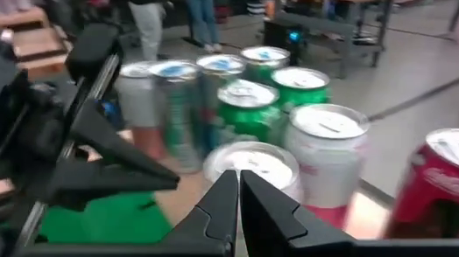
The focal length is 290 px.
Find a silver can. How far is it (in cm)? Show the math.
Pixel: (266, 59)
Endpoints: (246, 65), (285, 65)
Apparent size = 285 - 246 = 39 px
True size ≈ 4.6 cm
Depth = focal length * true size / apparent size = 290 * 4.6 / 39 = 34.2 cm
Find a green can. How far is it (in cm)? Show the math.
Pixel: (247, 111)
Endpoints: (218, 112), (279, 109)
Apparent size = sqrt((279 - 218)^2 + (112 - 109)^2) = 61 px
True size ≈ 5.7 cm
Depth = focal length * true size / apparent size = 290 * 5.7 / 61 = 27.1 cm
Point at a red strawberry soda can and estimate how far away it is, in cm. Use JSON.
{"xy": [446, 208], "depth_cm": 18.1}
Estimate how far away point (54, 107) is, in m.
0.187
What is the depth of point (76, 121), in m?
0.183
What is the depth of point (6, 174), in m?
0.181
